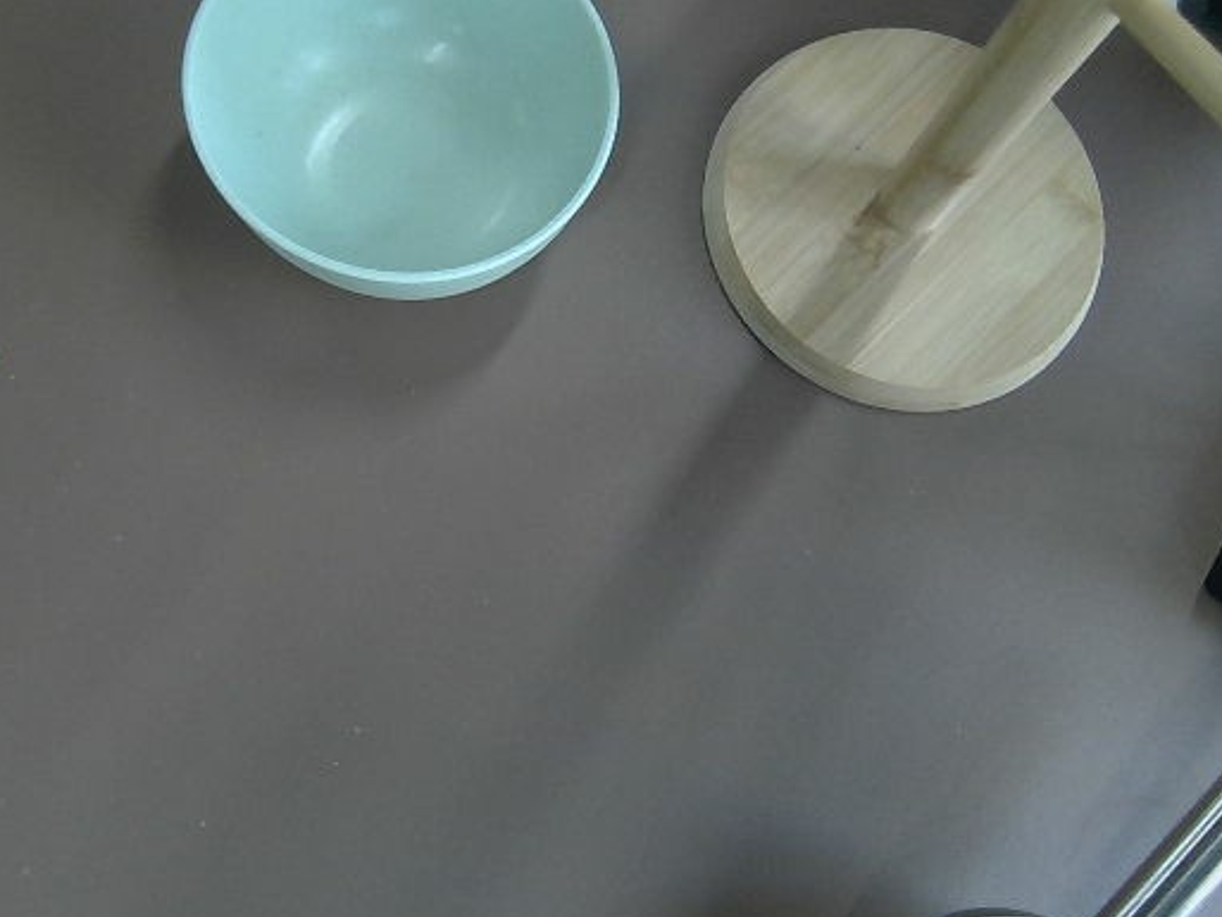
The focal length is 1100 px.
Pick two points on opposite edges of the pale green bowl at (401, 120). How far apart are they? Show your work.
Real size ≈ 13.0 cm
Opposite edges: (189, 128), (615, 128)
Size in the image = 615 − 189 = 426 px
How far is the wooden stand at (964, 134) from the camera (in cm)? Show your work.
Real size ≈ 12.8 cm
Opposite edges: (899, 31), (1082, 318)
Size in the image = √((1082 − 899)² + (318 − 31)²) = 340 px
Distance from the camera = focal length × real size / size in the image = 1100 × 12.8 / 340 = 41.4 cm
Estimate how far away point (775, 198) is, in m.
0.396
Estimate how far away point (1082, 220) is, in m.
0.405
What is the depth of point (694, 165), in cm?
40.8
